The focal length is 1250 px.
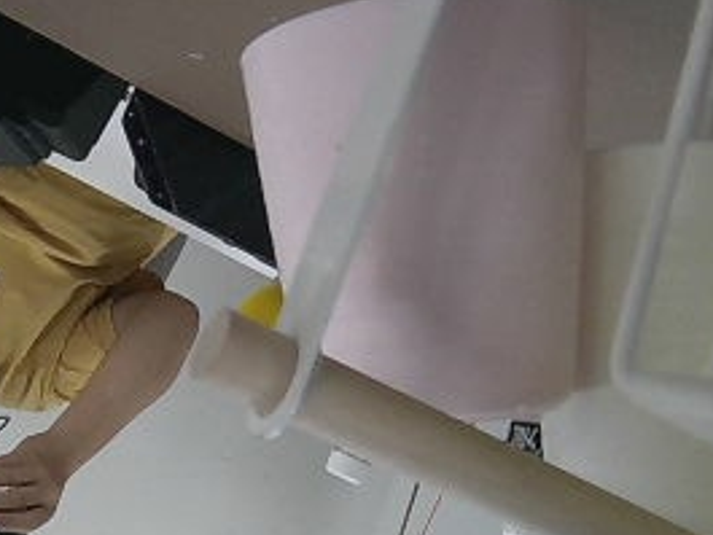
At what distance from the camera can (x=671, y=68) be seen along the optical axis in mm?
428

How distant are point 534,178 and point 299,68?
5.2 cm

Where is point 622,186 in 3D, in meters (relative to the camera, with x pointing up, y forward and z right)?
(0.017, 0.282, 0.057)

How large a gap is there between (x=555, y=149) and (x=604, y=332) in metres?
0.04

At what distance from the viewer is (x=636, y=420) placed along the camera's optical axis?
277mm

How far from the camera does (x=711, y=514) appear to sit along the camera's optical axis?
0.904 feet

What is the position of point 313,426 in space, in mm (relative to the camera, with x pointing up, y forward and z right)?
(-27, 210, -7)

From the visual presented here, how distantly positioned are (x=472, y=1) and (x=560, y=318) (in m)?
0.07

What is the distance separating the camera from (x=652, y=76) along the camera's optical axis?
0.44 metres

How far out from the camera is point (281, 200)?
272mm

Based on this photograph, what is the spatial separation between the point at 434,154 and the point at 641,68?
207 mm

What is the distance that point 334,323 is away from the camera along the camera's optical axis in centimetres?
25.8

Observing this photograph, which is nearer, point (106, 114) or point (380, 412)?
point (380, 412)

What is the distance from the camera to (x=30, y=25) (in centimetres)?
59.9

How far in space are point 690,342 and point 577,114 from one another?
54 millimetres

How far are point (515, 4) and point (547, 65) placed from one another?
0.01 metres

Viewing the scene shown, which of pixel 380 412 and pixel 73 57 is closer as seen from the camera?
pixel 380 412

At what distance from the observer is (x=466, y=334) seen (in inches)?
9.83

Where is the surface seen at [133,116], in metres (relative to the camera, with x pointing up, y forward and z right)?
(0.078, 0.645, -0.115)

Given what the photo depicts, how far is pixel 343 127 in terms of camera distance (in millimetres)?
253
